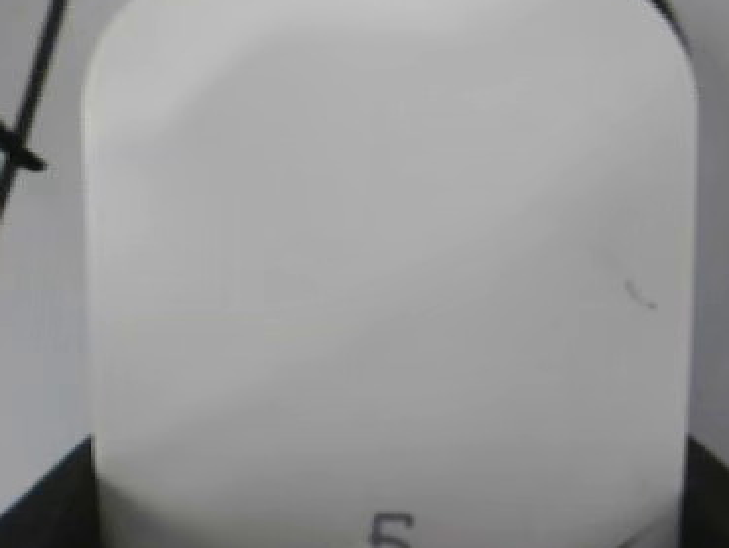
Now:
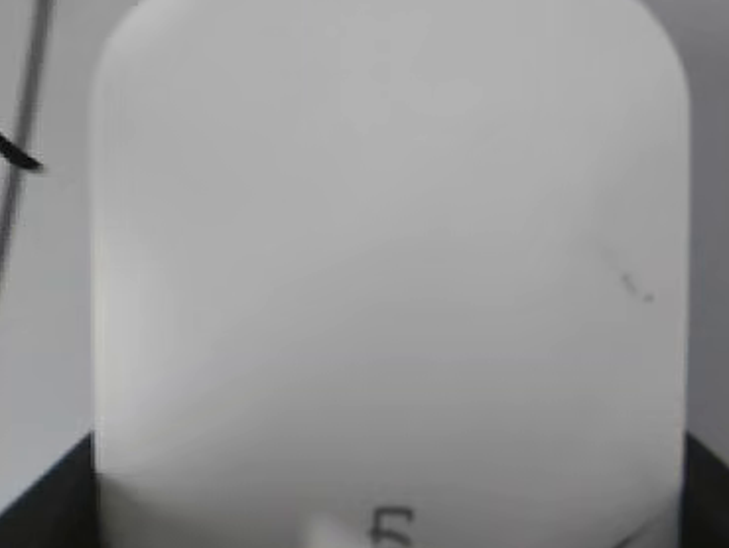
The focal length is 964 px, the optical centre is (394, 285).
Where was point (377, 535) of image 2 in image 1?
moved
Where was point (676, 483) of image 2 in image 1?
on the gripper
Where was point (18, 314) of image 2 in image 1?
out of view
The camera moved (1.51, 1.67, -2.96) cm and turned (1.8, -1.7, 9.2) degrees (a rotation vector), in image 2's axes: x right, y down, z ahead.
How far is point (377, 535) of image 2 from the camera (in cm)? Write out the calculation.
In image 1: it moved, so can't triangulate
Depth ≈ 9.9 cm
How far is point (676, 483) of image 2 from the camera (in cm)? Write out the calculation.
In image 1: it moves with the camera, so can't triangulate
Depth ≈ 9.9 cm
